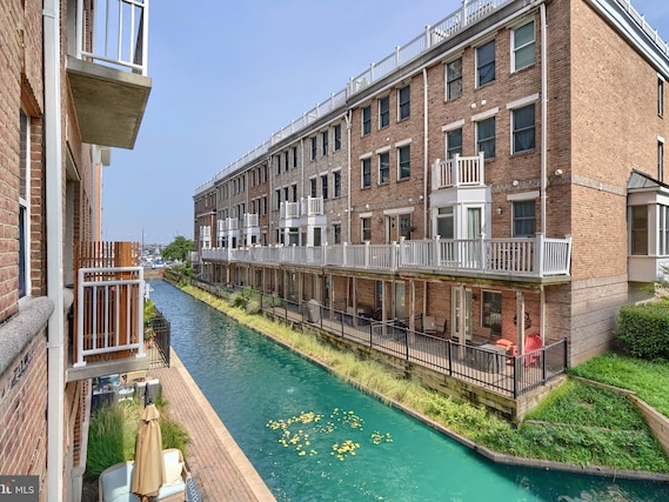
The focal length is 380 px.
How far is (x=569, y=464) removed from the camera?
29.6 ft

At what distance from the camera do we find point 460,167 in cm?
1505

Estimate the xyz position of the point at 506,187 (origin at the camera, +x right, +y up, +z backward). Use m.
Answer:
(6.29, 2.33, -14.11)

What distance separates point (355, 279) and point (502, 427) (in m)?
11.8

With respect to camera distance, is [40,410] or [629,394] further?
[629,394]

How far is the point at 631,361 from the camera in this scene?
12.7m

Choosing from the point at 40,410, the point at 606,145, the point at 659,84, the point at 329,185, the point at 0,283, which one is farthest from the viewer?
the point at 329,185

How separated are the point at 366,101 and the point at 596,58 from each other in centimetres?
1068

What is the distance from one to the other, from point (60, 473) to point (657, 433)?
12086 millimetres

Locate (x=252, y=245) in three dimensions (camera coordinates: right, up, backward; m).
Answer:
(-7.27, 0.52, -33.99)

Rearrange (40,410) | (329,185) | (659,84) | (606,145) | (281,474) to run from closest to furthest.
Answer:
(40,410) → (281,474) → (606,145) → (659,84) → (329,185)

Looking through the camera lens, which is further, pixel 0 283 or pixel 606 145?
pixel 606 145

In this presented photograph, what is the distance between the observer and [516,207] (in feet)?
45.7

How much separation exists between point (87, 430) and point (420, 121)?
54.3 feet

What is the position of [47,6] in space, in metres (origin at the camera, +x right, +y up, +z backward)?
(-2.81, 2.39, -3.76)

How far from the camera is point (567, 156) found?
12363 mm

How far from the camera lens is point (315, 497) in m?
8.12

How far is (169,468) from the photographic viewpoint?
707cm

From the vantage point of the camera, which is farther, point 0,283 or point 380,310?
point 380,310

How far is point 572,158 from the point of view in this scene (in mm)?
12301

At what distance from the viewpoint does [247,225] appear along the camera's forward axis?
119 ft

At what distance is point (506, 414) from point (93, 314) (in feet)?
33.5

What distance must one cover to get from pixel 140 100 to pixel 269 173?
28.5m
